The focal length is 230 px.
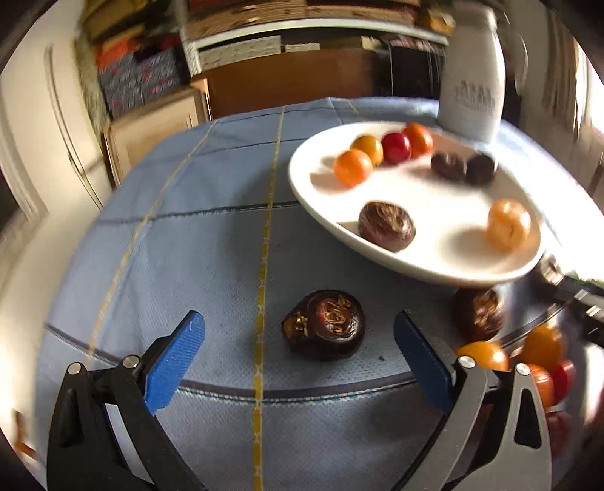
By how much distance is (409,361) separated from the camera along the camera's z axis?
0.284ft

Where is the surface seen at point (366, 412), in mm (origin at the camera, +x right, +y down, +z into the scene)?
(36, 87, 97)

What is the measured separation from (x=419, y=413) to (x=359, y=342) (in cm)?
5.8

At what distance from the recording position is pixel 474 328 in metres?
0.101

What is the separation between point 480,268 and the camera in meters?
0.131

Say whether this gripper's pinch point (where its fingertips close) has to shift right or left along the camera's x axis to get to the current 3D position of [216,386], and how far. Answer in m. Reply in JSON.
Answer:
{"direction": "left", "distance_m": 0.049}

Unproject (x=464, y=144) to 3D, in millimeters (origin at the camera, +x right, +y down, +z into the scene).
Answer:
(217, -137, 225)

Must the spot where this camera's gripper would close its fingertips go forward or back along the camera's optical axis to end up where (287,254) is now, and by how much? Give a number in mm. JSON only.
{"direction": "forward", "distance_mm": 47}

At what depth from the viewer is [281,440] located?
0.092 metres

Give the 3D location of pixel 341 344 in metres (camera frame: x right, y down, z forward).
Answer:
(0.021, 0.047, 0.106)

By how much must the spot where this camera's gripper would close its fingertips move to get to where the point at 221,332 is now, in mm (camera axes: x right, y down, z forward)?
(-51, 20, 9)

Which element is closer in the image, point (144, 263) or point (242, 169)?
point (144, 263)

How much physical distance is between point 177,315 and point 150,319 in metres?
0.026

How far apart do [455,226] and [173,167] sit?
0.384 meters

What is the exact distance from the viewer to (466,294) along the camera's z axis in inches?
4.52

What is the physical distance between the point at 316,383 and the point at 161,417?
0.103m

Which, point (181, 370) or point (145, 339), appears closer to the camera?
point (181, 370)

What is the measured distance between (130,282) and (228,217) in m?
0.116

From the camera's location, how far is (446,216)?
0.174 meters

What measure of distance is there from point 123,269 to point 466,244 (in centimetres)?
31.4

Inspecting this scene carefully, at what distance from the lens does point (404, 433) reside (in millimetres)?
85

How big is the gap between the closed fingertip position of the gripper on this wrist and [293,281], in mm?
33

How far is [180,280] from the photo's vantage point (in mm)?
171

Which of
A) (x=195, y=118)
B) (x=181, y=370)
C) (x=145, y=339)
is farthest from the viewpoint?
(x=195, y=118)

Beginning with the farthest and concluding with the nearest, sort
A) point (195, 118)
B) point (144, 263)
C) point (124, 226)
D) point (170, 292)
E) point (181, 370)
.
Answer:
point (195, 118), point (124, 226), point (144, 263), point (170, 292), point (181, 370)

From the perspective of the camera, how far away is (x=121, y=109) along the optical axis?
85.1cm
